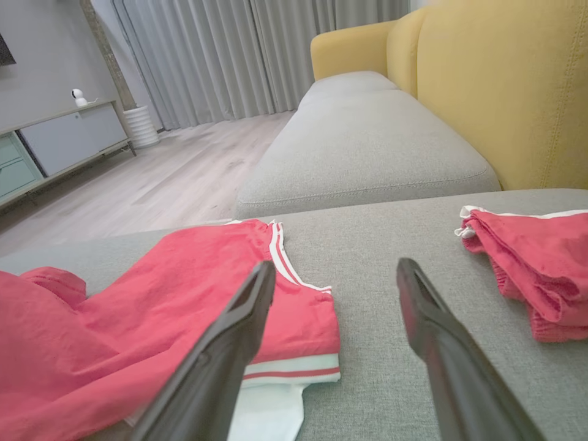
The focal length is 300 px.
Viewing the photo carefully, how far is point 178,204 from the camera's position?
5.500ft

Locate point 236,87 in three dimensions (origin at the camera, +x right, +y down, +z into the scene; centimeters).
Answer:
(-65.4, -152.6, 370.3)

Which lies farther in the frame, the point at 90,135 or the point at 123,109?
the point at 123,109

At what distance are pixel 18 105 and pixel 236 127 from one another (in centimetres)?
169.8

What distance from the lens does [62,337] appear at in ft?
0.805

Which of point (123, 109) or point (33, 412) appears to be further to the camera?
point (123, 109)

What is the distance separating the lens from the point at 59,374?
8.92 inches

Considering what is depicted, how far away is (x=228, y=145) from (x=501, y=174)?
239.8 centimetres

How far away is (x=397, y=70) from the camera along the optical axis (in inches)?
70.31

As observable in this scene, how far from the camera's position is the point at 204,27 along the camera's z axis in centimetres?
346.4

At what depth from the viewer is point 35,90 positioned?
250.1 cm

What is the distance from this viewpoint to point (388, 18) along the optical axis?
309.0 cm

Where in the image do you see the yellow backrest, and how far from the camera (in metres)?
(552, 92), 0.421 metres

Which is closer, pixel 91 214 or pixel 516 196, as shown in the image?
pixel 516 196

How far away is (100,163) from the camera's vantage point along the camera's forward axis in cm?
301.4

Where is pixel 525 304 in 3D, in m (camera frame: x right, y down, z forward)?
(0.181, 0.066, 0.210)

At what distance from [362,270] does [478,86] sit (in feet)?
2.080

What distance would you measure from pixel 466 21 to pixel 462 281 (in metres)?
0.787
